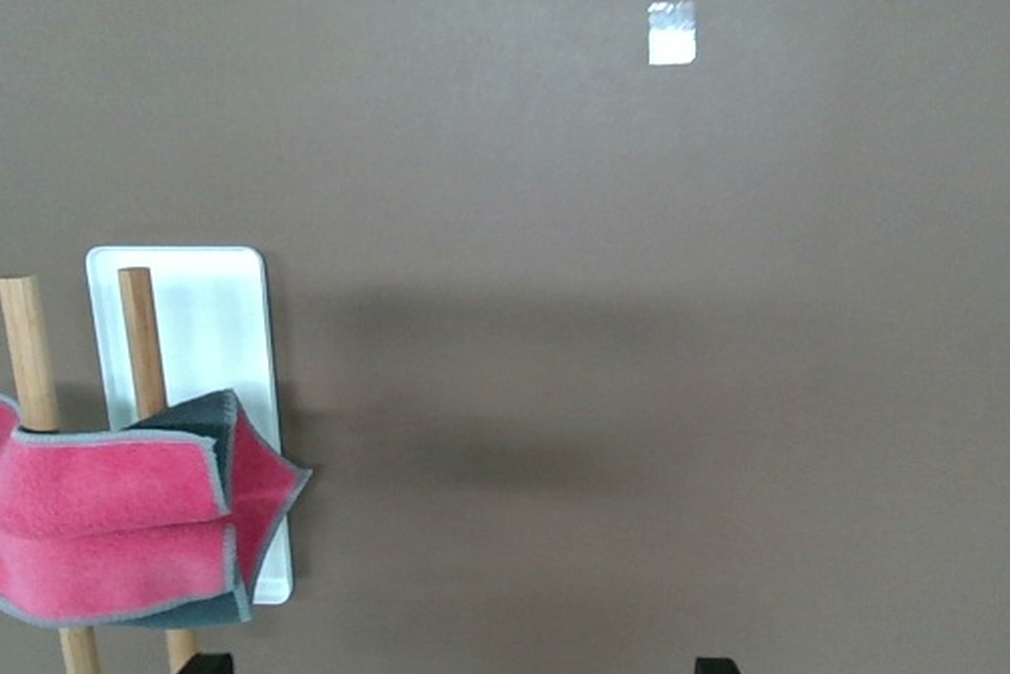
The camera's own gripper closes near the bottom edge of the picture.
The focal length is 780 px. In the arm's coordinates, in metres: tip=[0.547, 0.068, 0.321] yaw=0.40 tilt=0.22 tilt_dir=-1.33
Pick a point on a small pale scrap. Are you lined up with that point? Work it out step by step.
Small pale scrap: at (674, 19)
Going straight down, the gripper lands at: (517, 319)
Gap right in the image ≈ 0.091 m
Gap up in the image ≈ 0.169 m
Image right, in the arm's axes = (cos(yaw), sin(yaw)) = (cos(0.40), sin(0.40)) = (0.921, 0.389)
Image up, in the arm's axes = (-sin(yaw), cos(yaw)) = (-0.389, 0.921)
Move = gap right * image right + gap up * image up = 0.091 * (0.921, 0.389) + 0.169 * (-0.389, 0.921) = (0.018, 0.191) m
Goal = tip + move = (0.547, 0.068) + (0.018, 0.191) = (0.565, 0.259) m
Length of the move = sqrt(0.018^2 + 0.191^2) = 0.192 m
Lined up (within 0.02 m)? 0.192 >= 0.02, so no
